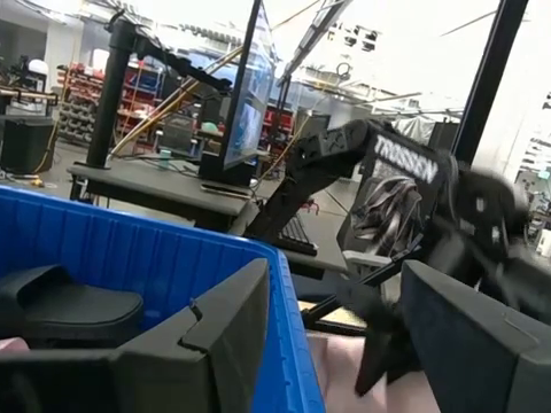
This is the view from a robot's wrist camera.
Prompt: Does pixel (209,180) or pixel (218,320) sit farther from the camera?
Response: My answer is pixel (209,180).

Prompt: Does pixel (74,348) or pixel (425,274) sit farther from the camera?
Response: My answer is pixel (74,348).

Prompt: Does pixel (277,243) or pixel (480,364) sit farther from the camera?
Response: My answer is pixel (277,243).

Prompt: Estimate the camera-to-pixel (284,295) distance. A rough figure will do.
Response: Depth: 409 mm.

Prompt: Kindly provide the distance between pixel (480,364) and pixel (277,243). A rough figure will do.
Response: Looks like 956 mm.

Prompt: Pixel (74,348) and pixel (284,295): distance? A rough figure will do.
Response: ~258 mm

